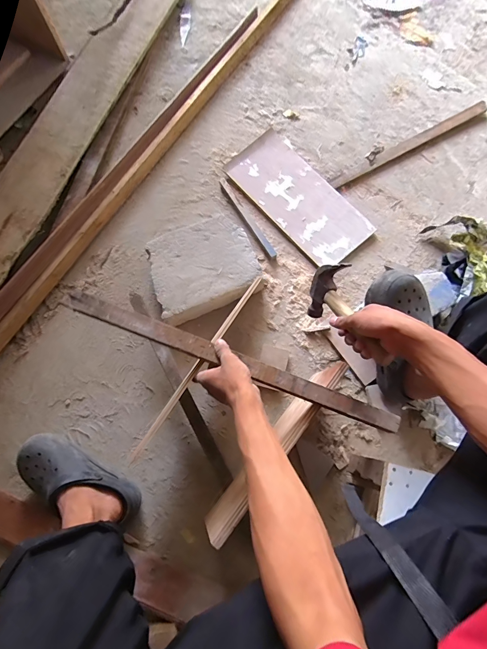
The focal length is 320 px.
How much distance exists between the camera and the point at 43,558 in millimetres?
411

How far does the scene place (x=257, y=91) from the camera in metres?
1.00

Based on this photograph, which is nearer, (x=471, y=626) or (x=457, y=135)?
(x=471, y=626)

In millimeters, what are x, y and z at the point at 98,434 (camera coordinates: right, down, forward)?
(-332, 257, 706)

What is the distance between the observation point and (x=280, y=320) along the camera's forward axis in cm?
78.9

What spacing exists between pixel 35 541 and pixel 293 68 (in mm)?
1295

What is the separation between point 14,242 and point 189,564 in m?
0.84

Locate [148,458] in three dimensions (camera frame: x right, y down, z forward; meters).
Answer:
(-0.213, 0.303, 0.687)

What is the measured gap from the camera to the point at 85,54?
98.4 cm

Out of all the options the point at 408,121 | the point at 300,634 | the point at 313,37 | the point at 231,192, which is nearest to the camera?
the point at 300,634

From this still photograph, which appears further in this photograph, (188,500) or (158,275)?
(158,275)

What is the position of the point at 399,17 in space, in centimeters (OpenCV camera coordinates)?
(48.5, -95.3, 112.9)

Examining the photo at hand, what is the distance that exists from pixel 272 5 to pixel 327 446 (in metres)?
1.32

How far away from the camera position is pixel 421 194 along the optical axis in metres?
0.90

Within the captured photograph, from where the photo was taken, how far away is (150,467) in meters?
0.68

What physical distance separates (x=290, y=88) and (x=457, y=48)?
55.1 centimetres

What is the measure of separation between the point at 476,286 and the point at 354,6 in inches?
39.73

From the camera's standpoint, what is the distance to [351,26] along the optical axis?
3.517 feet

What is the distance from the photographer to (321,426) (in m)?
0.71

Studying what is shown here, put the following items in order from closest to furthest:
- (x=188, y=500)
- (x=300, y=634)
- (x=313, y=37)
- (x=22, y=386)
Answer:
(x=300, y=634) < (x=188, y=500) < (x=22, y=386) < (x=313, y=37)

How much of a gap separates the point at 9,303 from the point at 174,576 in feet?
2.38

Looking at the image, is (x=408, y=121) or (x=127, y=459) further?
(x=408, y=121)

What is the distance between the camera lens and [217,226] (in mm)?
780
